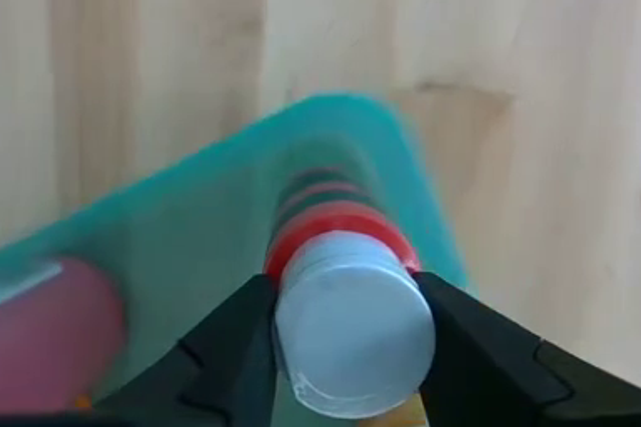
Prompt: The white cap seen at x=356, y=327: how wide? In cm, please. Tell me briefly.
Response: Around 2.5 cm, I'd say.

